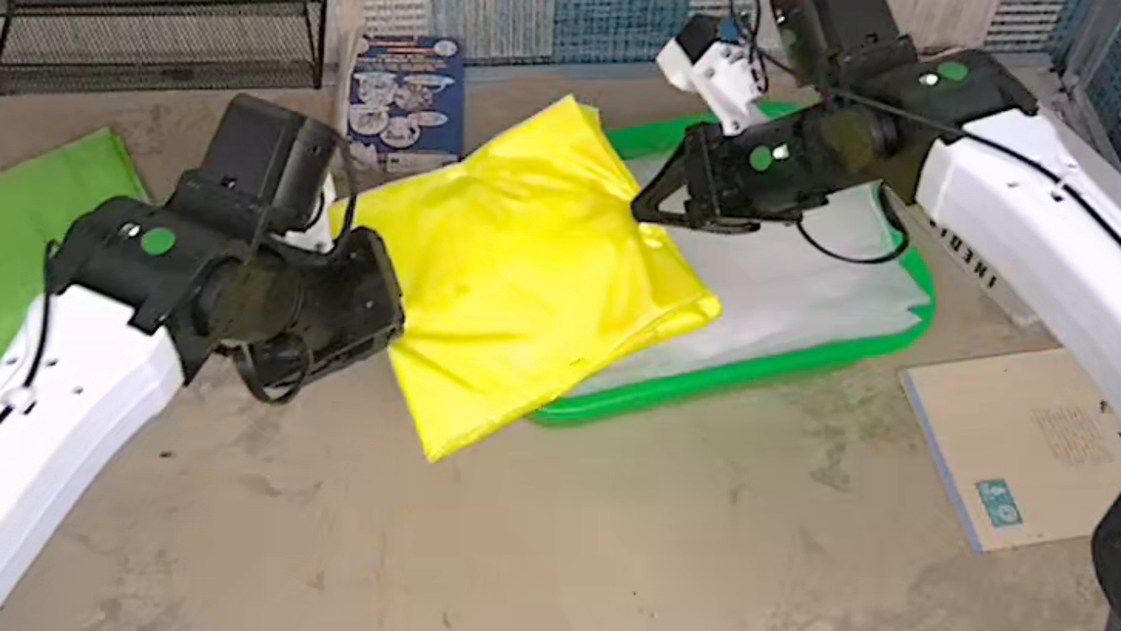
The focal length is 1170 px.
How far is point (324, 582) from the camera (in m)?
0.895
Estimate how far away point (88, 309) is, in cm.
51.1
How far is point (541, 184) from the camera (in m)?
0.838
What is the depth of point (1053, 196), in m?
0.562
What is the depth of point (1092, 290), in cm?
52.9
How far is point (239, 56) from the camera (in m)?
1.239
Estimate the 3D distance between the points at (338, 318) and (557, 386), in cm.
17.0
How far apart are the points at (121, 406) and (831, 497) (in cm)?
64.0
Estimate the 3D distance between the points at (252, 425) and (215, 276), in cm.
47.2
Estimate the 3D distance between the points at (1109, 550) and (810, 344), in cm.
39.8
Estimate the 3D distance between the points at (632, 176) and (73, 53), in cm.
67.7
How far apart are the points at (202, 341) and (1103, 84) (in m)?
1.056
